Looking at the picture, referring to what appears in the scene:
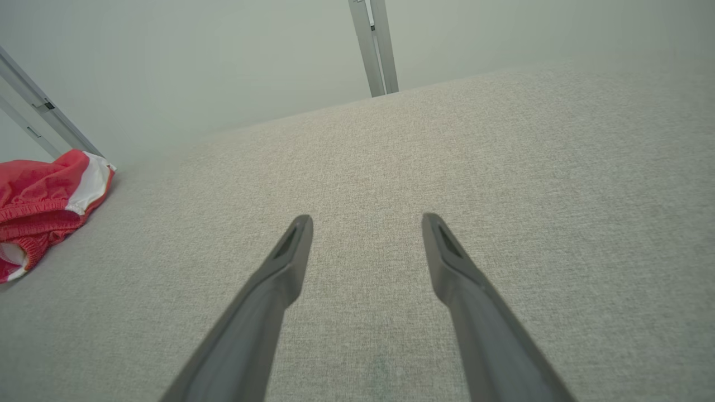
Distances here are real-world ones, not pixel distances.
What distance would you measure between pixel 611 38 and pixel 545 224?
716 millimetres

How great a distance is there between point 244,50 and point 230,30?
0.051 metres

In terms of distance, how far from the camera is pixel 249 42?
678mm

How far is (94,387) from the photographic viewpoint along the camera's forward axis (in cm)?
20.4

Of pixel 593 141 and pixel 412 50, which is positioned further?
pixel 412 50

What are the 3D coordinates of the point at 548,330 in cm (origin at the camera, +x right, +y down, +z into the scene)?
(10.7, 7.4, 15.1)

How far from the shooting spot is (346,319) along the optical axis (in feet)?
0.605

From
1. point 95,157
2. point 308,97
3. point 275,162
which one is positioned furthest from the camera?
point 308,97

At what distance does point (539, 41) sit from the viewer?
2.038 feet

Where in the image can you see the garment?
(44,206)

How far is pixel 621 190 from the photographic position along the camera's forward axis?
0.195 meters

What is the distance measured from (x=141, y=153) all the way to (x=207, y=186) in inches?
32.43

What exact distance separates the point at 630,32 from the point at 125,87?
1.305 m

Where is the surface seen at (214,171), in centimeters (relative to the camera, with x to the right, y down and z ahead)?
(-19.4, -3.8, 37.5)

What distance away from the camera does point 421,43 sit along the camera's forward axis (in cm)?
65.3

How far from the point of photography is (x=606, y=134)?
23.7 cm

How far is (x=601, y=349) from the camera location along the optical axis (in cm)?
14.0

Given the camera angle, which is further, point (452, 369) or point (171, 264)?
point (171, 264)
